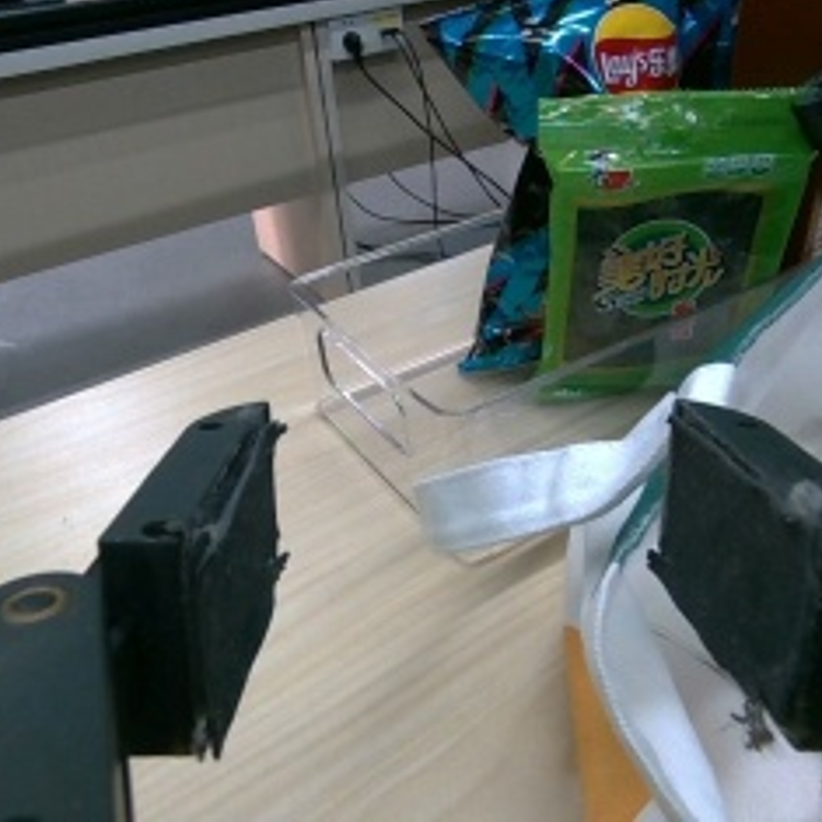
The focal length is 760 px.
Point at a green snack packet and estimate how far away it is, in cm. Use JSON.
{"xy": [676, 166], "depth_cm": 30.9}
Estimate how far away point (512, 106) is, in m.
0.353
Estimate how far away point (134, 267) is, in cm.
221.0
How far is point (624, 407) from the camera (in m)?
0.404
